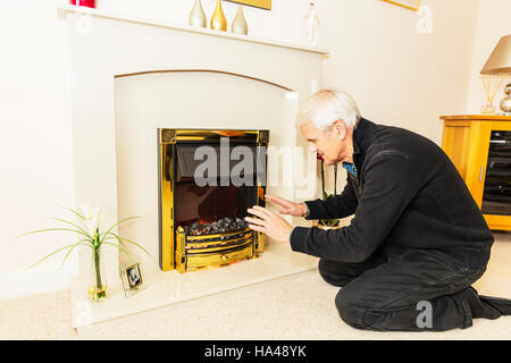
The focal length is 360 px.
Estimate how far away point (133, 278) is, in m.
1.544
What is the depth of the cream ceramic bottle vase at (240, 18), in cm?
177.5
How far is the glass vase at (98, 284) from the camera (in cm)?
149.0
